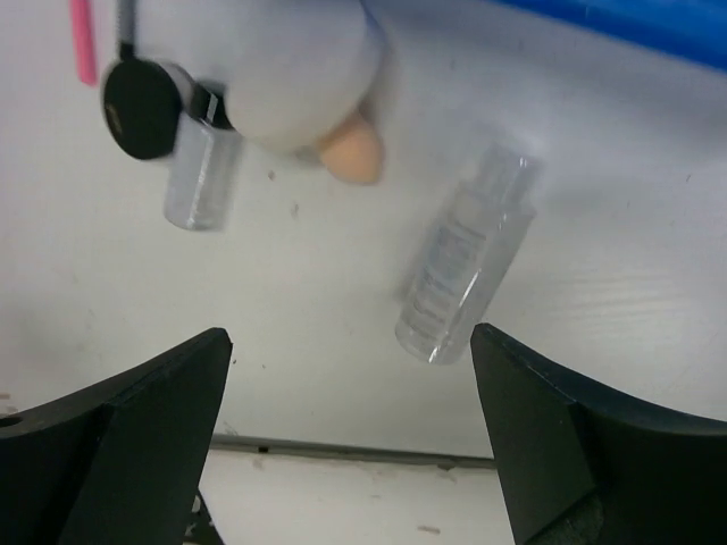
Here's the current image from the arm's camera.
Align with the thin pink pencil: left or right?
Left

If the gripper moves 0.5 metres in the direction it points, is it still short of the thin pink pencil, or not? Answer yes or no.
No

